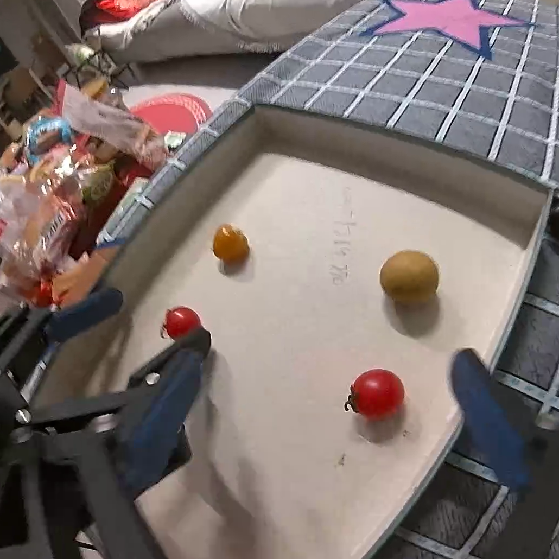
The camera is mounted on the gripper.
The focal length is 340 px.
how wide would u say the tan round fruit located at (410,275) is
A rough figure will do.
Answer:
About 3 centimeters.
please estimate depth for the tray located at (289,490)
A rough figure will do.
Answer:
About 13 centimeters.
